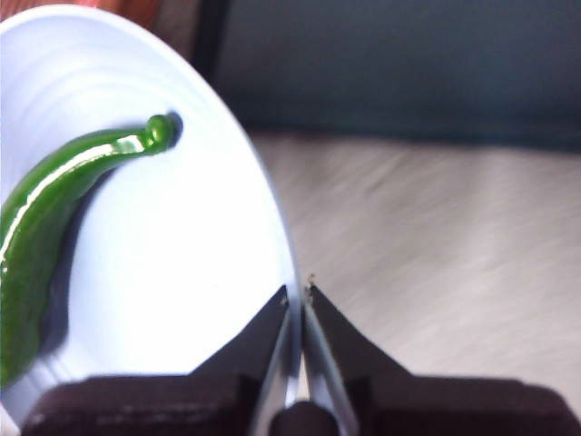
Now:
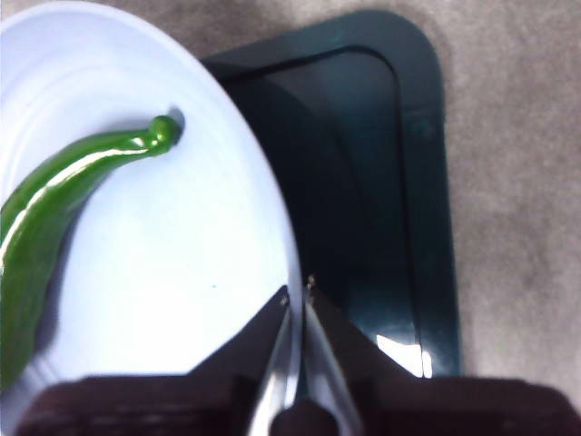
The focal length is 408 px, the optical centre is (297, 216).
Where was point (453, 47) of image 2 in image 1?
out of view
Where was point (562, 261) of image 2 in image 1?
out of view
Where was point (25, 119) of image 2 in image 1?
out of view
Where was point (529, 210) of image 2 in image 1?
out of view
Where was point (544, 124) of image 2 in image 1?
out of view
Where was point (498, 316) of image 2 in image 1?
out of view
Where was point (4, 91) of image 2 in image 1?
out of view
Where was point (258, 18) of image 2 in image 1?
out of view
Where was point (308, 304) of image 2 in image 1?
on the gripper
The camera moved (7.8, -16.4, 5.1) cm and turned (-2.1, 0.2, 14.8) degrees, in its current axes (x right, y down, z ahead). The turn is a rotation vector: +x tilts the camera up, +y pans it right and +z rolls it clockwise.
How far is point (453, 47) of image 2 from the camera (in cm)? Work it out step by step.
In image 1: out of view, so can't triangulate
Estimated depth ≈ 12.6 cm
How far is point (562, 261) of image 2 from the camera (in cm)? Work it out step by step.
In image 1: out of view, so can't triangulate
Estimated depth ≈ 11.9 cm
